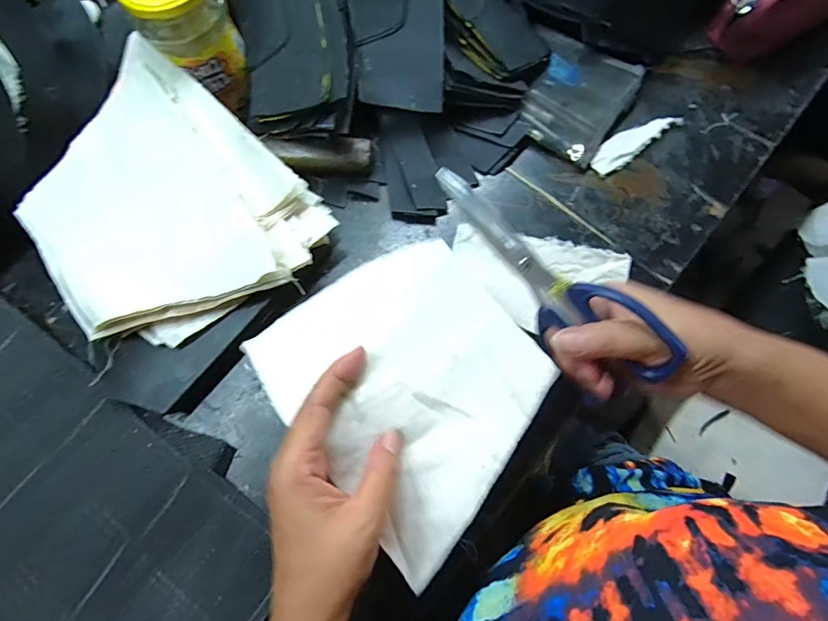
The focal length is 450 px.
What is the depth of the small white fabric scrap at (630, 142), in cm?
43.7
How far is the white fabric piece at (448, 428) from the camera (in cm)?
29.8
